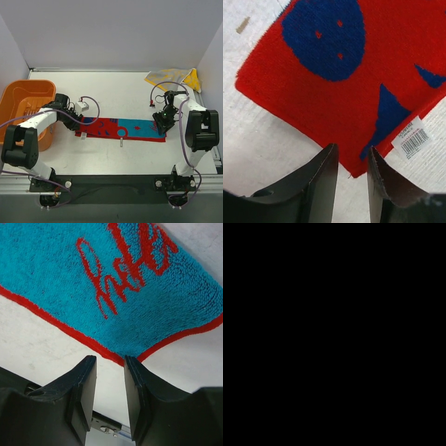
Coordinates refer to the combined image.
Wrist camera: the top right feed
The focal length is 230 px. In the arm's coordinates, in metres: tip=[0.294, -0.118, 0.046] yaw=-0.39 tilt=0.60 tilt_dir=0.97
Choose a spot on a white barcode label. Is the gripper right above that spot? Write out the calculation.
White barcode label: pixel (412, 139)
Where the gripper would land: (347, 134)
Offset right in the picture: about 0.054 m
Offset up in the picture: about -0.007 m
Picture right, in the arm's axes = (cos(yaw), sin(yaw)) = (cos(-0.39), sin(-0.39)) = (0.925, -0.380)
Picture up, in the arm's axes = (-sin(yaw), cos(yaw)) = (0.380, 0.925)
Move = offset right * picture right + offset up * picture up = 0.054 * (0.925, -0.380) + (-0.007) * (0.380, 0.925) = (0.047, -0.027) m
Target = tip + move = (0.294, -0.118) + (0.047, -0.027) = (0.341, -0.145) m
Length of the move = sqrt(0.047^2 + (-0.027)^2) = 0.054 m
Lined up (within 0.02 m)? 0.054 >= 0.02, so no
